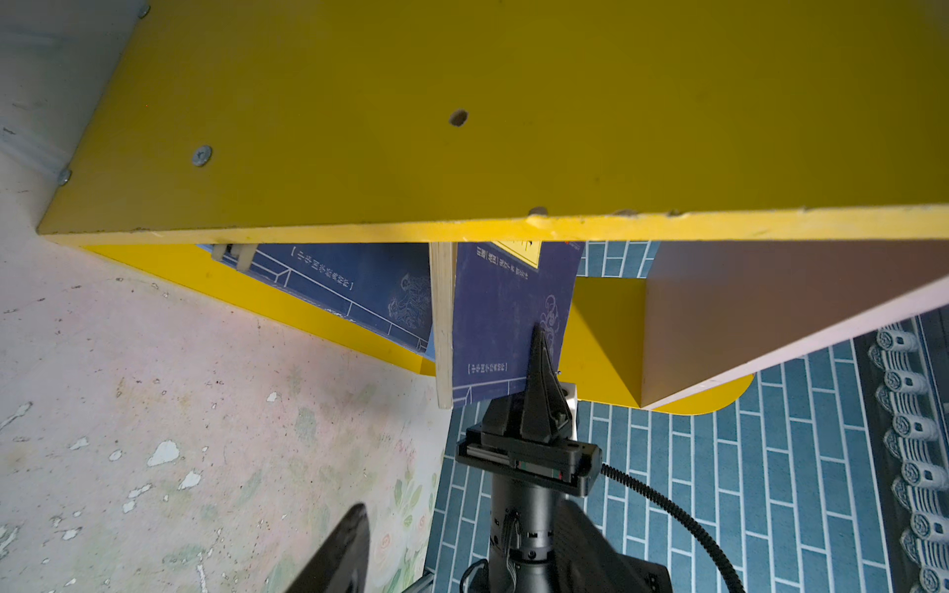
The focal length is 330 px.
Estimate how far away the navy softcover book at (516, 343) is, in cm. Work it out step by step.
Real size ≈ 8.5 cm
Edge pixels: (516, 392), (518, 256)
Size in the image = √((518 - 516)² + (392 - 256)²) = 136 px
Distance = focal length · real size / size in the image = 330 · 8.5 / 136 = 20.6 cm
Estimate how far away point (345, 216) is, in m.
0.118
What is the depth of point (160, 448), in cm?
26.8
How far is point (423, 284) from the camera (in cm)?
29.4
